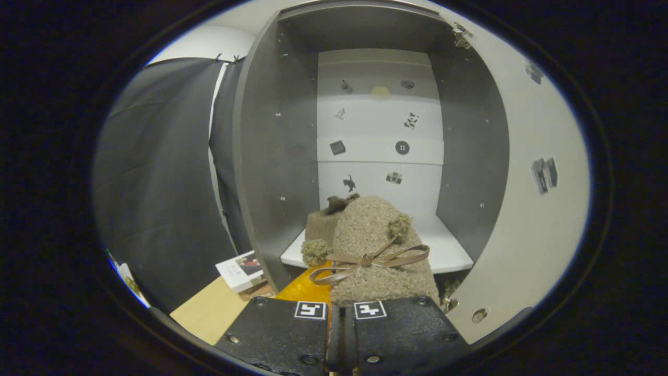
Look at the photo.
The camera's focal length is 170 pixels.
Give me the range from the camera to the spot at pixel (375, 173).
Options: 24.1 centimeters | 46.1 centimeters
46.1 centimeters
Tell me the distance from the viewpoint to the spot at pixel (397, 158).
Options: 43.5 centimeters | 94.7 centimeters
43.5 centimeters
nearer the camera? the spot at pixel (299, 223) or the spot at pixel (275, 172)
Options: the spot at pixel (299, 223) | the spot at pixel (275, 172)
the spot at pixel (275, 172)
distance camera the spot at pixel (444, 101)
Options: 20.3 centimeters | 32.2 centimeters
32.2 centimeters
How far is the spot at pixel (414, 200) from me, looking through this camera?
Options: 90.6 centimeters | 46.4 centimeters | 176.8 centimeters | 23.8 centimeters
46.4 centimeters
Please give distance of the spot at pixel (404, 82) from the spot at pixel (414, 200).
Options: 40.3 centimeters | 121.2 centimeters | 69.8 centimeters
40.3 centimeters
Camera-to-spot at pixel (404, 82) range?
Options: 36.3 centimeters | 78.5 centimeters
36.3 centimeters
